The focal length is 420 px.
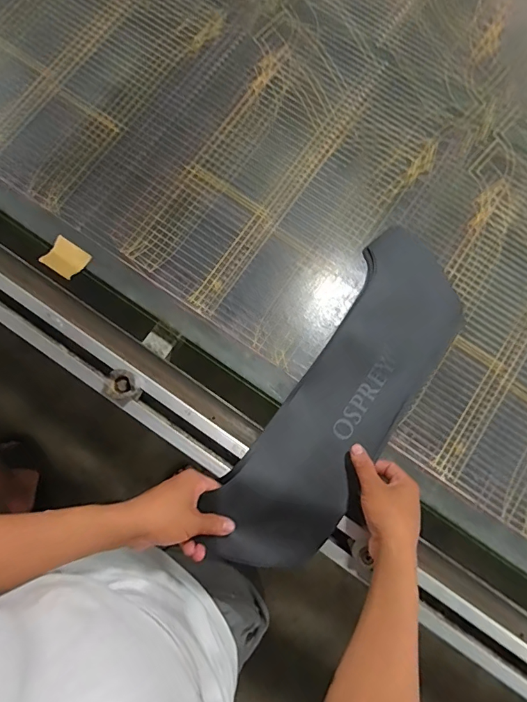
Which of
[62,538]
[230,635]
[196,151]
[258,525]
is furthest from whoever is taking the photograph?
[196,151]

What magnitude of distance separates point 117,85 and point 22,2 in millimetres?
216

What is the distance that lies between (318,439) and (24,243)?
49.5 centimetres

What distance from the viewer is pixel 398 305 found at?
587 millimetres

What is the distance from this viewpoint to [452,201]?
0.634 metres

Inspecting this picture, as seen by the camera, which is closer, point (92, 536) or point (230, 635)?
point (92, 536)

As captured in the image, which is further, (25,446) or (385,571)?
(25,446)

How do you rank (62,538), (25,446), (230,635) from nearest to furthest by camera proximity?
(62,538) < (230,635) < (25,446)

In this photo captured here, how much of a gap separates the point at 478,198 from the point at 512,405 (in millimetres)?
310

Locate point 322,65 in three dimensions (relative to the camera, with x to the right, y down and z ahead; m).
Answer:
(0.095, -0.456, 0.678)

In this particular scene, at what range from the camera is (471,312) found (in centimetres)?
60.4

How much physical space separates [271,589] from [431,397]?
0.998 m

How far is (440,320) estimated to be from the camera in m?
0.573

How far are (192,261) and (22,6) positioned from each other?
0.514 m

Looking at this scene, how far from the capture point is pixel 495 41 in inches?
27.10

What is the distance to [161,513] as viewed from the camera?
0.432 metres

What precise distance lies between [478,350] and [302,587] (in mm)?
1006

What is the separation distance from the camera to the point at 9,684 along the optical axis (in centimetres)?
24.7

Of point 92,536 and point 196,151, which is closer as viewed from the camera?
point 92,536

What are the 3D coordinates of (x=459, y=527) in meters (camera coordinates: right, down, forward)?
(0.255, 0.229, 0.551)

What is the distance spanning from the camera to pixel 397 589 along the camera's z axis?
1.295ft

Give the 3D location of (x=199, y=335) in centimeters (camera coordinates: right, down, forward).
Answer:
(-9.0, -2.1, 59.3)

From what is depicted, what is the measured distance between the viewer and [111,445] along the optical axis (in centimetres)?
121.1
